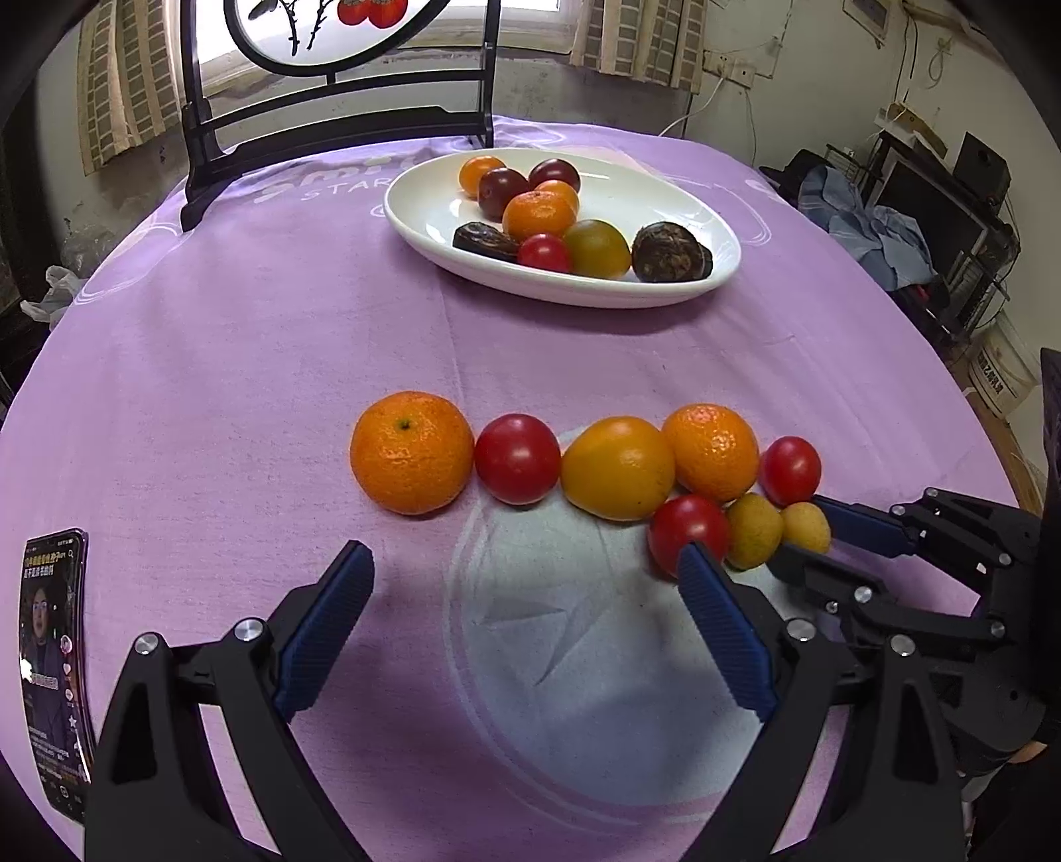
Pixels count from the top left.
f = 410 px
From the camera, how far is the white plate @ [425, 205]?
Roughly 25.9 cm.
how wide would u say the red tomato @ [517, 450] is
About 3.0 cm.
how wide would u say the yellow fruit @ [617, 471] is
It's about 3.9 cm across.
